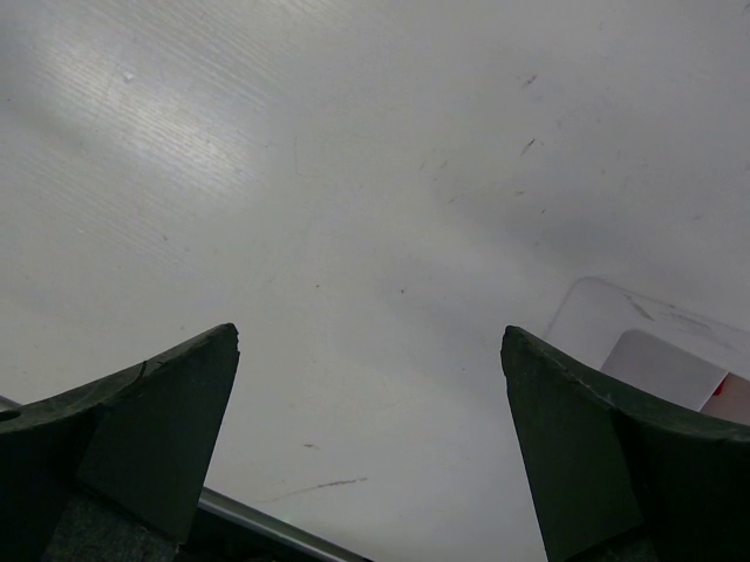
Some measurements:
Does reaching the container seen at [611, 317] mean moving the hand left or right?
Right
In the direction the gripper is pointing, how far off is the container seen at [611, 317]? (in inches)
2.7 inches
